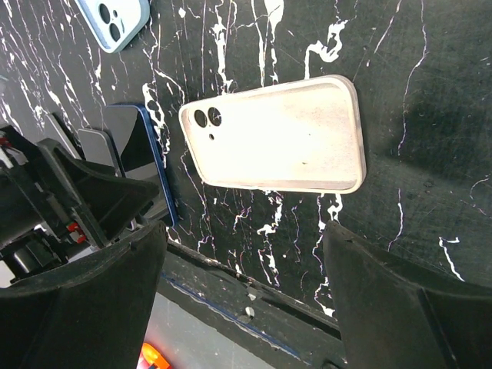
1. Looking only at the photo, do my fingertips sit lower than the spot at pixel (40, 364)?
no
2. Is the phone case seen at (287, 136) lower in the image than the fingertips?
no
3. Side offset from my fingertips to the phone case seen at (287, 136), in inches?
right by 1.2
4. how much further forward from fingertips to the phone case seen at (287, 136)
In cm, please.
8.6
